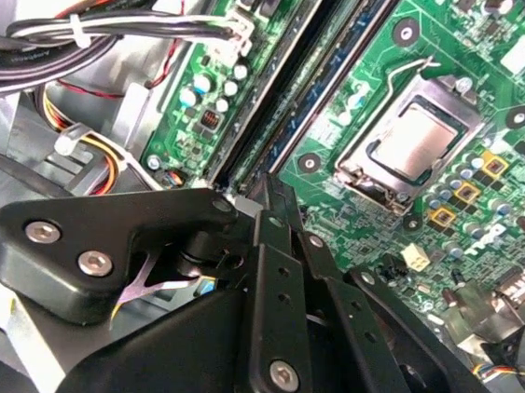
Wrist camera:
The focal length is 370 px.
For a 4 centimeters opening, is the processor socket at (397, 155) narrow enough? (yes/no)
no
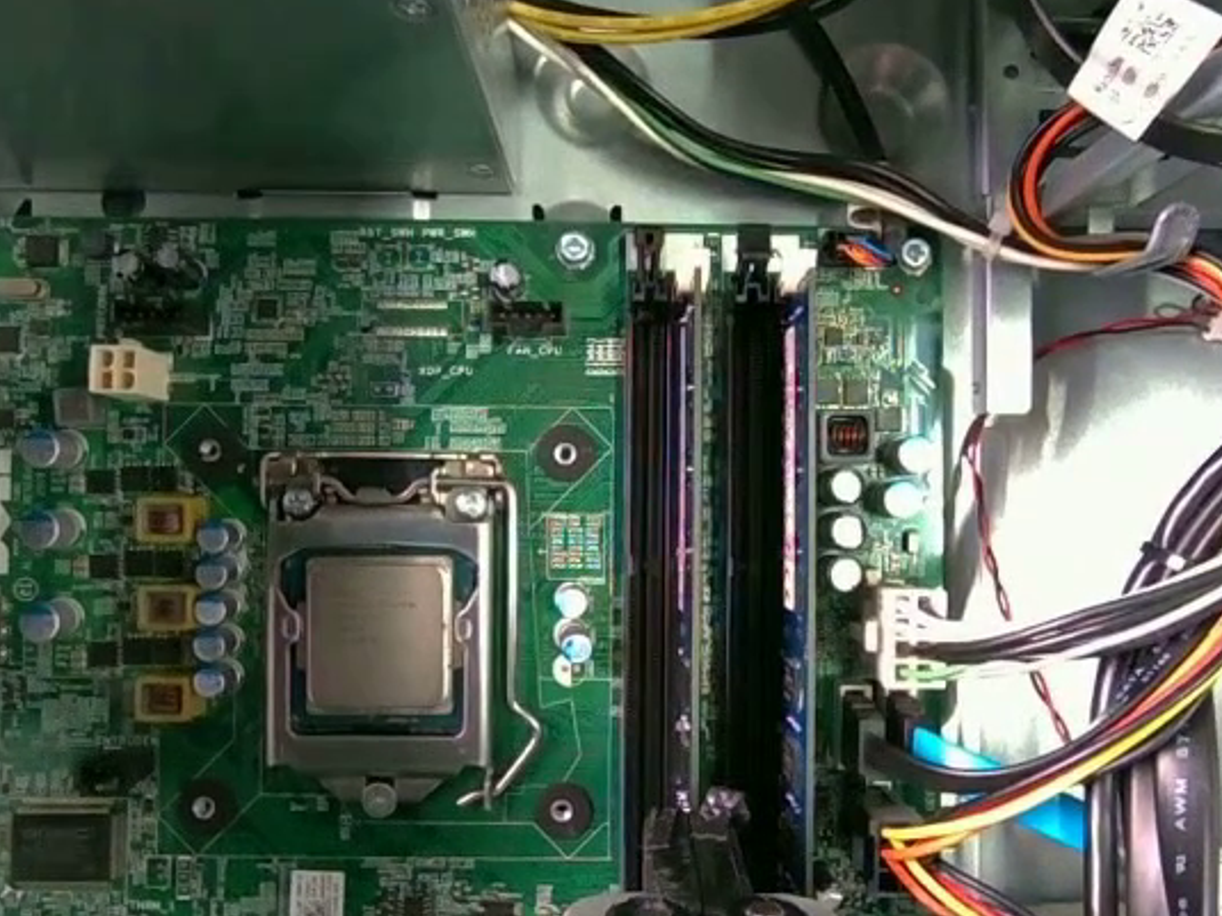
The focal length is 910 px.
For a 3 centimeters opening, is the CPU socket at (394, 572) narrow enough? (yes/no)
no
